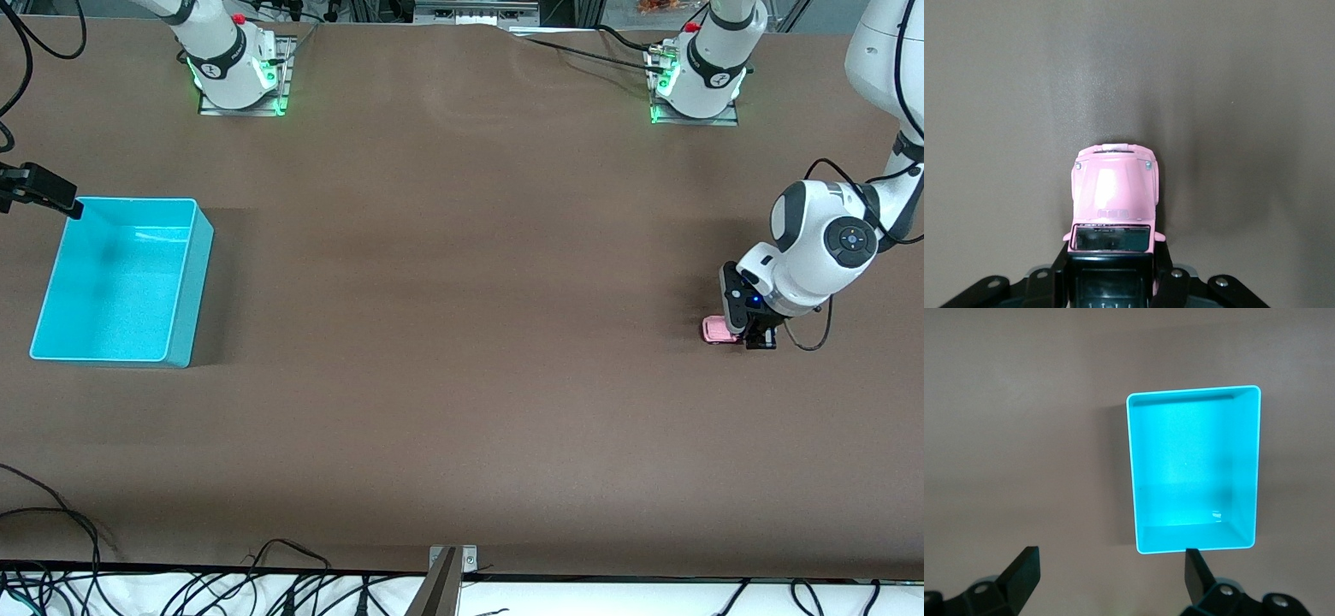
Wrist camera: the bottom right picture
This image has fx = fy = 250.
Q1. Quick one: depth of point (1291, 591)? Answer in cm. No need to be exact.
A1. 58

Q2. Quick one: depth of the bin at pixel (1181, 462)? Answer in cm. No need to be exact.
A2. 54

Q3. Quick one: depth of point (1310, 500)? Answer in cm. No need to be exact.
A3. 54

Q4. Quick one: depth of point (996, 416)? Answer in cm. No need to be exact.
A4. 52

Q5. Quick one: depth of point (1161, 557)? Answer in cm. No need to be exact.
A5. 57

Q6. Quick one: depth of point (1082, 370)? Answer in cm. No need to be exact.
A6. 50

